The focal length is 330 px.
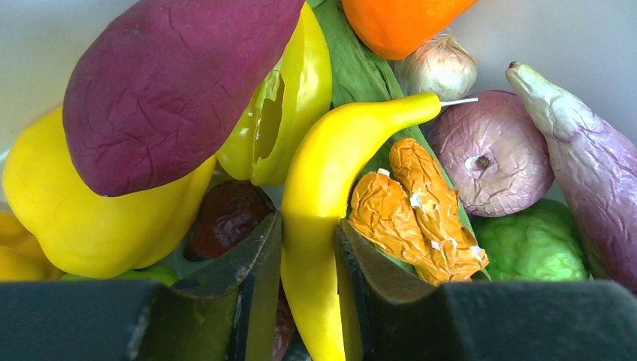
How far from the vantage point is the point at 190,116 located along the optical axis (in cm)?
9.2

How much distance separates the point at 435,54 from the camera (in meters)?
0.181

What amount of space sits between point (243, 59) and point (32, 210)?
0.317 feet

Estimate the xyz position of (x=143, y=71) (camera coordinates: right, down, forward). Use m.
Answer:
(-0.044, -0.029, 0.084)

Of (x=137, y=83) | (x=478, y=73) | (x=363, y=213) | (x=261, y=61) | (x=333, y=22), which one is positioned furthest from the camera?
(x=478, y=73)

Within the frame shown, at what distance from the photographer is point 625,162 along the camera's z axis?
5.67 inches

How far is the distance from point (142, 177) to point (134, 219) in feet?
0.140

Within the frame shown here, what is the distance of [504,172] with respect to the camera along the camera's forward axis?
6.99 inches

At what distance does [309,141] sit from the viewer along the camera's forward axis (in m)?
0.139

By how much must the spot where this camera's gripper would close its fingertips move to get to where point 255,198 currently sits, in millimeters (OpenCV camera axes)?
(-27, -11, 18)

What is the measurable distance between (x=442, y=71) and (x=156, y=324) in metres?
0.191

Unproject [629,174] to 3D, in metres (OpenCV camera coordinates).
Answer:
(0.142, -0.004, 0.144)

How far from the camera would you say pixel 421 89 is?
0.188m

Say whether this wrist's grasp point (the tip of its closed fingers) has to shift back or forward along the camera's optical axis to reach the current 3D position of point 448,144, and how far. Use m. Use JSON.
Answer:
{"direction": "forward", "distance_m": 0.041}

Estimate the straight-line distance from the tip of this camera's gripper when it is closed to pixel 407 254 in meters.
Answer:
0.048

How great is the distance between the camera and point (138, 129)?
8.5 cm

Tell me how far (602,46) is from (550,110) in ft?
0.106

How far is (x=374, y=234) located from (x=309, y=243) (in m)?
0.035

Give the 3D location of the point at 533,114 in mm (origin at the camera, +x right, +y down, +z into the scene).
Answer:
(107, -33, 156)

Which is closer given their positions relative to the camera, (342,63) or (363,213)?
(363,213)

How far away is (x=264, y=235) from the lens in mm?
111

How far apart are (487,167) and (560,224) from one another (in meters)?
0.057

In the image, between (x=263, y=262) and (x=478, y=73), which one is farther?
(x=478, y=73)

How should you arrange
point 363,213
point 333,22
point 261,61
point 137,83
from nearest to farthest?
point 137,83
point 261,61
point 363,213
point 333,22

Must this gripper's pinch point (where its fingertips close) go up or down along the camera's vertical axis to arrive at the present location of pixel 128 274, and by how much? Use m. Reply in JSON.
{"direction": "down", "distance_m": 0.023}

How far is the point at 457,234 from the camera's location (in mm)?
152

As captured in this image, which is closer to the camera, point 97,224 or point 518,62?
point 97,224
